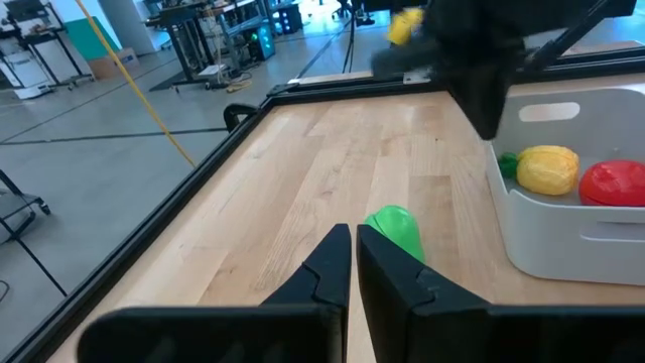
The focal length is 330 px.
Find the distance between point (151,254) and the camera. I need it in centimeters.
Looks like 38.1 centimeters.
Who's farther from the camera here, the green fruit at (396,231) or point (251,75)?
Point (251,75), it's more distant.
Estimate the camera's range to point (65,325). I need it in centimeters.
31.1 centimeters from the camera.
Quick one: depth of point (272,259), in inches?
13.2 inches from the camera.
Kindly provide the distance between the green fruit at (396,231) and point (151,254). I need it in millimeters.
I get 287 millimeters.
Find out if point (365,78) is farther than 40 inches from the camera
No.
